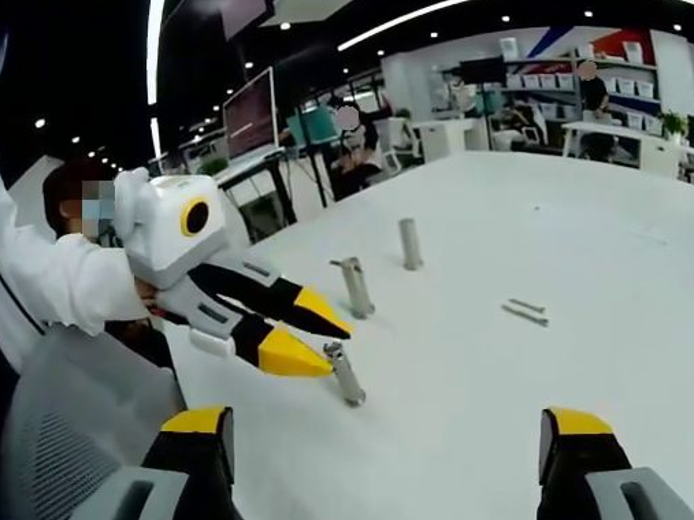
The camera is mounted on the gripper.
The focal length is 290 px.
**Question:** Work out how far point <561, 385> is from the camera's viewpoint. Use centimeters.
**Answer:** 16.1 cm.

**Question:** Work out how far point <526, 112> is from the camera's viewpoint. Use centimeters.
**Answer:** 374.9 cm.

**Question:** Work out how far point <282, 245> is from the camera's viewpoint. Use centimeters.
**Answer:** 58.1 cm.

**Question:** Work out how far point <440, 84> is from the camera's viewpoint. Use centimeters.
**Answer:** 468.9 cm.

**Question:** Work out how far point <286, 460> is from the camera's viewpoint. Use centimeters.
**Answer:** 17.8 cm.

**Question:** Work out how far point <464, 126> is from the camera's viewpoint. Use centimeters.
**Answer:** 318.1 cm.

